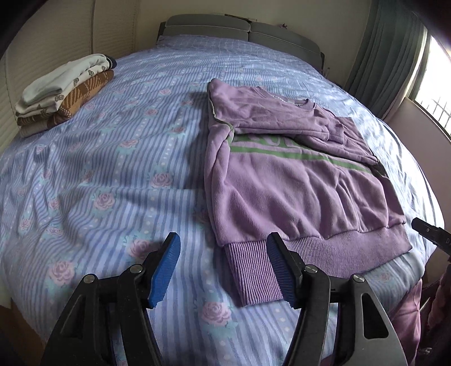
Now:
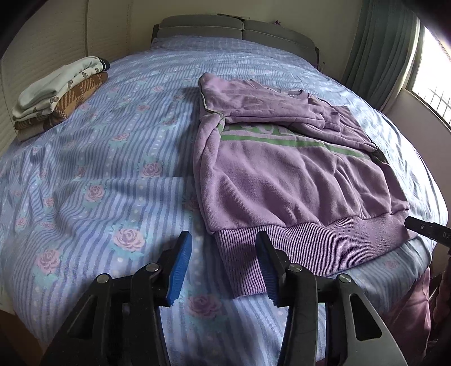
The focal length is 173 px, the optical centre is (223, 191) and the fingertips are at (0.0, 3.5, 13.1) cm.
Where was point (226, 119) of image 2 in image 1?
[235, 130]
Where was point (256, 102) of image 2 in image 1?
[264, 112]
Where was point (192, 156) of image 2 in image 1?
[202, 168]
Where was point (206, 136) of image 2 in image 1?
[217, 148]
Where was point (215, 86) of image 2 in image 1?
[224, 93]
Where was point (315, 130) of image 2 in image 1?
[320, 143]
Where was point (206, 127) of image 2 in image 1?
[216, 139]
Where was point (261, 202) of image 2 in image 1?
[267, 216]
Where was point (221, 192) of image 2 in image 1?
[231, 207]
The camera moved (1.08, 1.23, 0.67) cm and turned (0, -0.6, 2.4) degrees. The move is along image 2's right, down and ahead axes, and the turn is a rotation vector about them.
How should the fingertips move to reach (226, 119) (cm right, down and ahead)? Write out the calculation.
Same point in image 1: (235, 130)
Lens distortion: too large to triangulate
Estimated depth ≈ 20.9 cm
Right of the camera ≈ 0.4 cm
Down from the camera ≈ -9.2 cm
Offset = (right, down, depth) - fingertips = (0.4, -9.2, 20.9) - (0.0, 3.5, 13.1) = (0.4, -12.7, 7.8) cm
Would closing now pinch that exact spot? no
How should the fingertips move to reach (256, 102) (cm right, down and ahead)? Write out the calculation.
Same point in image 1: (264, 112)
Lens distortion: too large to triangulate
Estimated depth ≈ 24.3 cm
Right of the camera ≈ 5.2 cm
Down from the camera ≈ -14.0 cm
Offset = (right, down, depth) - fingertips = (5.2, -14.0, 24.3) - (0.0, 3.5, 13.1) = (5.2, -17.5, 11.2) cm
Would closing now pinch that exact spot? no
